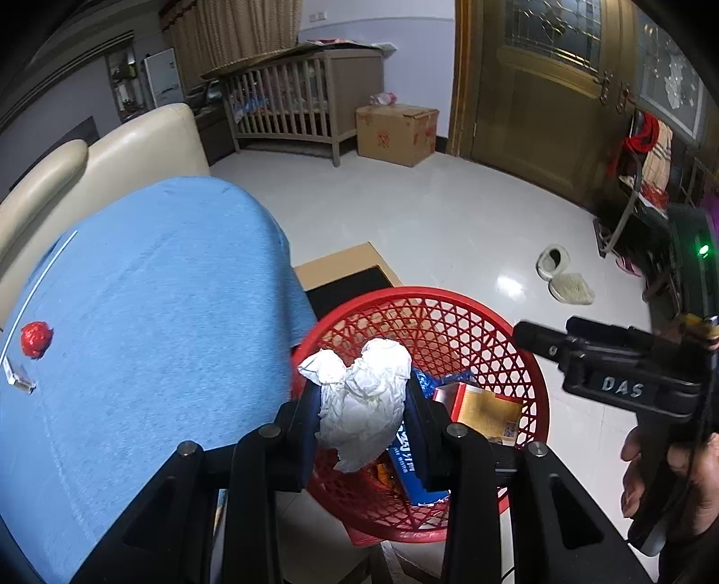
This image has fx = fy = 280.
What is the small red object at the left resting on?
It is resting on the blue cloth.

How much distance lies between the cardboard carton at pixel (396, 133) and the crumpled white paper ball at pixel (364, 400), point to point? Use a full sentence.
Measured point to point, the cardboard carton at pixel (396, 133) and the crumpled white paper ball at pixel (364, 400) are 1888 millimetres apart.

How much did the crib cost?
Can't tell from the photo

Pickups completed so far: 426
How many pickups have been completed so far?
So far, 426 pickups have been completed.

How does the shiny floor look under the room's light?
Bright, with a glossy reflection

